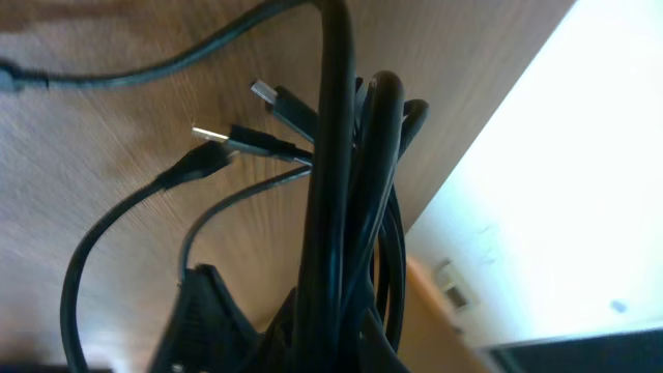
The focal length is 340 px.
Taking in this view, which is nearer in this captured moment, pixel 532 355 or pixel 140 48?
pixel 140 48

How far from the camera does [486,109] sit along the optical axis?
51.1 centimetres

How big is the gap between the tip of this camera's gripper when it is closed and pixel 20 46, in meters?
0.173

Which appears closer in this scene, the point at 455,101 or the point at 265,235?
the point at 455,101

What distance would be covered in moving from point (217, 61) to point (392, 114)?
0.526 ft

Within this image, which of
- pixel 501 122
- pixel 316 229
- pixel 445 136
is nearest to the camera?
pixel 316 229

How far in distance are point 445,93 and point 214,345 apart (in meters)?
0.350

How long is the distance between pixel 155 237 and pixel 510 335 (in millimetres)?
806

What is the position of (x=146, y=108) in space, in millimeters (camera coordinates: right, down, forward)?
(-113, -48, 203)

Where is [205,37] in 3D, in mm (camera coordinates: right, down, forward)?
(-71, -83, 187)

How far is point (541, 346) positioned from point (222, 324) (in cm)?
80.6

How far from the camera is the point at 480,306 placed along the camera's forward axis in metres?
0.844

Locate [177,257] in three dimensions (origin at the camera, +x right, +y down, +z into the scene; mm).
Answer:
(-173, 79, 375)

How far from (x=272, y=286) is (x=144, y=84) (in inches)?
22.16

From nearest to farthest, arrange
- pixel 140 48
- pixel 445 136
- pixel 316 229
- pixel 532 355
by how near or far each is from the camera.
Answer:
pixel 316 229, pixel 140 48, pixel 445 136, pixel 532 355

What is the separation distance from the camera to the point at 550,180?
0.517m

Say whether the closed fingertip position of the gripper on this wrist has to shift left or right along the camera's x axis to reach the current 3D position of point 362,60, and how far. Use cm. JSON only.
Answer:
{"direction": "right", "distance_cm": 2.5}

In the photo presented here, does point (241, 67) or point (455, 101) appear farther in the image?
point (455, 101)

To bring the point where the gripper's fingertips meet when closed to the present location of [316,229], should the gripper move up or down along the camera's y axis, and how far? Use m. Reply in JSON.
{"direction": "up", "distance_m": 0.025}

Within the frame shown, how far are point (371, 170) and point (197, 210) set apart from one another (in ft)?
0.928

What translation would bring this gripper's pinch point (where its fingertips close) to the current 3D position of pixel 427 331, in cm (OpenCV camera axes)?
(28.8, 40.0, 91.4)

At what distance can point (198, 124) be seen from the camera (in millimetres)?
229

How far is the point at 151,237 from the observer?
1.042ft

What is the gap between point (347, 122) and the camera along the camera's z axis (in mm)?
73

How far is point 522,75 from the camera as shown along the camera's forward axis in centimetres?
47.6

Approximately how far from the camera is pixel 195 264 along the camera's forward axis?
415 mm

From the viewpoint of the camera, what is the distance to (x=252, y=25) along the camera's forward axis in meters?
0.196
